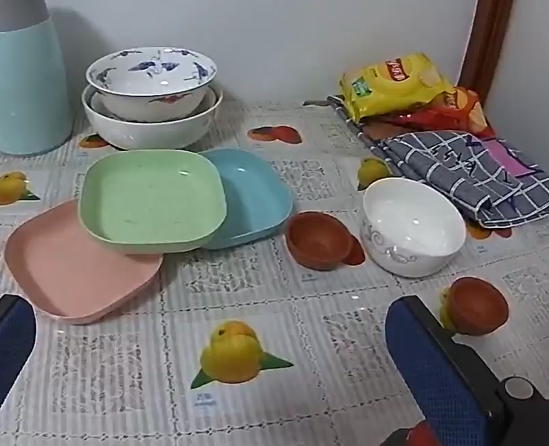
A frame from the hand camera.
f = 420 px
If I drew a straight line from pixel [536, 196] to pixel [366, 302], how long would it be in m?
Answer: 0.356 m
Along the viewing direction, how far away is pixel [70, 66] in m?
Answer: 0.578 m
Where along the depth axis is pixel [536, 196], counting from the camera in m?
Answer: 0.555 m
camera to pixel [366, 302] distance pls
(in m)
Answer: 0.416 m
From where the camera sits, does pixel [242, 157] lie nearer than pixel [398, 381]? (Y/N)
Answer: N
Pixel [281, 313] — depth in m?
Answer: 0.391 m
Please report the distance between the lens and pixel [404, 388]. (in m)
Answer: 0.345 m
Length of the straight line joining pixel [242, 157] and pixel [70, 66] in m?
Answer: 0.330 m
